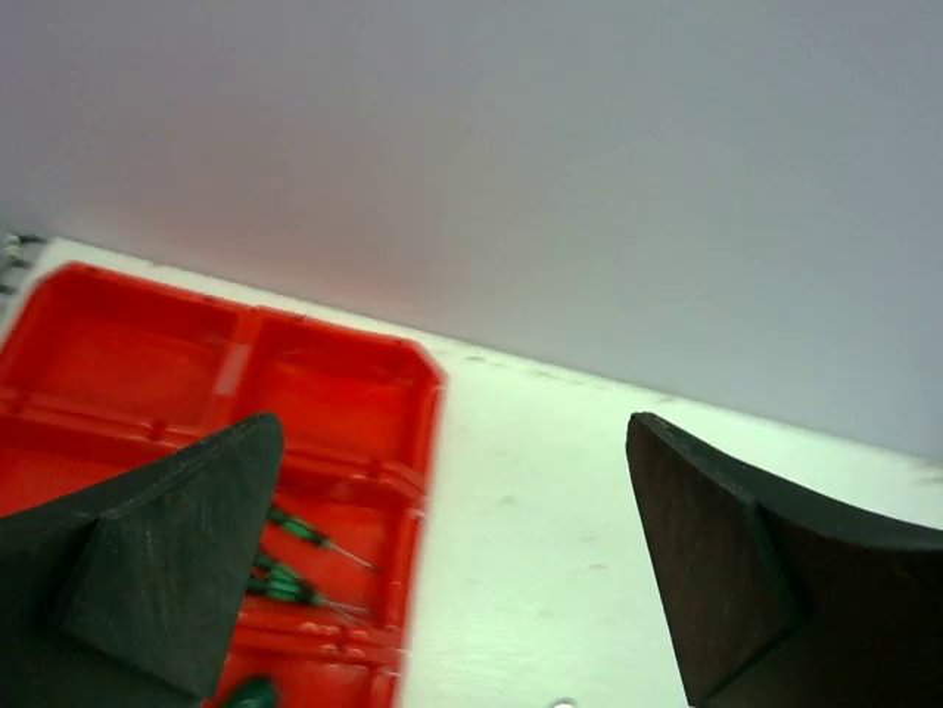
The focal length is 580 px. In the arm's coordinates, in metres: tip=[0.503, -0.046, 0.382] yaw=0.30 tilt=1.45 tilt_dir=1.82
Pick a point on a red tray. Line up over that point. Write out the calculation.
Red tray: at (123, 368)
Where the gripper would land: (307, 611)
Error right in the picture ≈ -0.177 m
Error up in the picture ≈ 0.186 m
Picture right, in the arm's axes = (cos(yaw), sin(yaw)) = (cos(0.30), sin(0.30)) = (0.955, 0.296)
Picture up, in the arm's axes = (-sin(yaw), cos(yaw)) = (-0.296, 0.955)
Move = error right × picture right + error up × picture up = -0.177 × (0.955, 0.296) + 0.186 × (-0.296, 0.955) = (-0.224, 0.125) m
Target = tip + move = (0.503, -0.046) + (-0.224, 0.125) = (0.279, 0.079) m
Length of the move = √((-0.224)² + 0.125²) = 0.257 m
Lined up already (within 0.02 m)? 0.257 ≥ 0.02, so no
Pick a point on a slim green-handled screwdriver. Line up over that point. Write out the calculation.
Slim green-handled screwdriver: at (280, 516)
Where the gripper would land: (307, 611)
Error right in the picture ≈ -0.030 m
Error up in the picture ≈ 0.077 m
Picture right, in the arm's axes = (cos(yaw), sin(yaw)) = (cos(0.30), sin(0.30)) = (0.955, 0.296)
Picture up, in the arm's axes = (-sin(yaw), cos(yaw)) = (-0.296, 0.955)
Move = error right × picture right + error up × picture up = -0.030 × (0.955, 0.296) + 0.077 × (-0.296, 0.955) = (-0.051, 0.065) m
Target = tip + move = (0.503, -0.046) + (-0.051, 0.065) = (0.452, 0.019) m
Length of the move = √((-0.051)² + 0.065²) = 0.083 m
Lined up already (within 0.02 m)? 0.083 ≥ 0.02, so no
